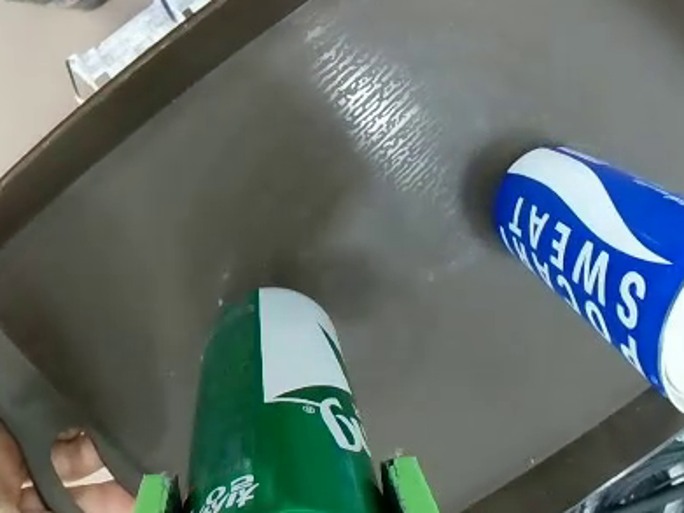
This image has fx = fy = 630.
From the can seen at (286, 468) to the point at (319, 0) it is 15.3 cm.
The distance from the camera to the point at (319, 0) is 20.5 cm.
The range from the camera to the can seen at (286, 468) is 12.6 cm.
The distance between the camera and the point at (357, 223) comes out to 23.7 cm.
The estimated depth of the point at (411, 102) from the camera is 22.2 cm.
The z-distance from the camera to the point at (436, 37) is 21.4 cm.
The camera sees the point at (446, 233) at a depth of 24.4 cm.
